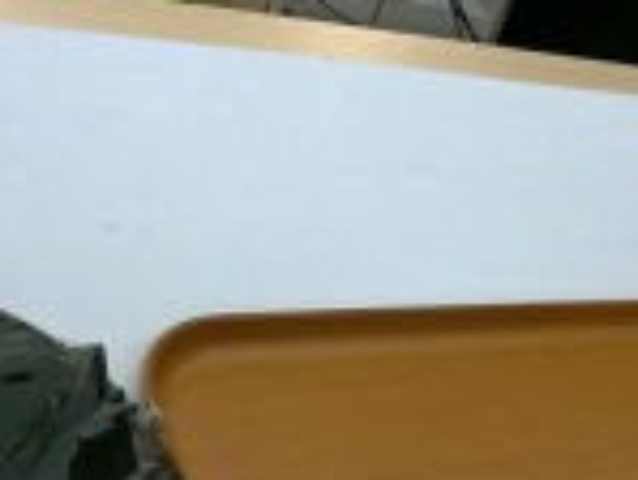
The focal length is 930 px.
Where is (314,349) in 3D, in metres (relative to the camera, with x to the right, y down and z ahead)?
(-0.001, 0.040, 0.335)

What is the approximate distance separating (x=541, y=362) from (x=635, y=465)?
5.7 cm

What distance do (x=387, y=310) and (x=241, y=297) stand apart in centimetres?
5.5

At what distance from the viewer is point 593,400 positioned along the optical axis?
0.358 metres

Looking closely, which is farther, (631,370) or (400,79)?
(400,79)

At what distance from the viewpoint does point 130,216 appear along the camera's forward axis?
37.3cm

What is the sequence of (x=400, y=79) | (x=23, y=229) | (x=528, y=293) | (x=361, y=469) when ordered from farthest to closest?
(x=400, y=79), (x=528, y=293), (x=23, y=229), (x=361, y=469)

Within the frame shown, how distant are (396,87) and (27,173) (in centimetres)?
24.2

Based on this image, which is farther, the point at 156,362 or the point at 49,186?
the point at 49,186

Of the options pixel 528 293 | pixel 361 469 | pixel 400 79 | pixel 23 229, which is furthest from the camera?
pixel 400 79

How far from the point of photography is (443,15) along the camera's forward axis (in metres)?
1.917

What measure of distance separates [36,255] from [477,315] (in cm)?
16.9

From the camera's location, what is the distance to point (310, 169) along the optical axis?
0.443m

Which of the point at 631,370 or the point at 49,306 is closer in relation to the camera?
the point at 49,306

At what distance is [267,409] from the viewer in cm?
30.3

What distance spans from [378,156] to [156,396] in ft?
0.716

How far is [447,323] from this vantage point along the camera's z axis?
366 millimetres

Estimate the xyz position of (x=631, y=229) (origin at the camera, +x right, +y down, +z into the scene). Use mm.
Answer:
(169, -6, 495)

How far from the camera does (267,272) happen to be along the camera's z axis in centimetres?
36.9

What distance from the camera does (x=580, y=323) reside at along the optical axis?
39.8 cm

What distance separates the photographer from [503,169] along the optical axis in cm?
50.4

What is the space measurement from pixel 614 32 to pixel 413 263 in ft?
3.959

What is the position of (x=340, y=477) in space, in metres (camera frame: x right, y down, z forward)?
(0.007, 0.075, 0.288)
